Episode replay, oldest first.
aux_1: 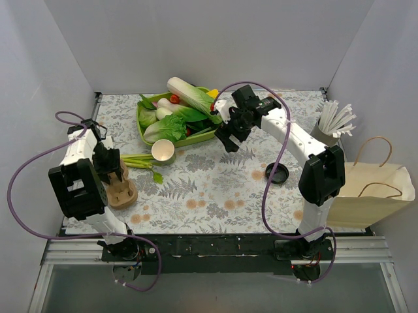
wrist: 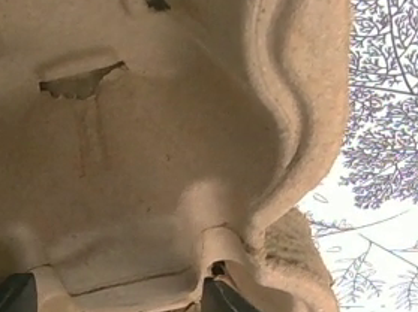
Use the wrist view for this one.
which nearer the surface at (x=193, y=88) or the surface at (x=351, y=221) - the surface at (x=193, y=88)
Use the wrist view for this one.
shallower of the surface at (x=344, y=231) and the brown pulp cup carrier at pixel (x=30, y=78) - the brown pulp cup carrier at pixel (x=30, y=78)
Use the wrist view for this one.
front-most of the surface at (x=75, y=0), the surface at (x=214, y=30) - the surface at (x=214, y=30)
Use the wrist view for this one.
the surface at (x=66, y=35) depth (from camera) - 14.0 centimetres
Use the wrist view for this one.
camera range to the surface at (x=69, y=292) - 13.9 centimetres
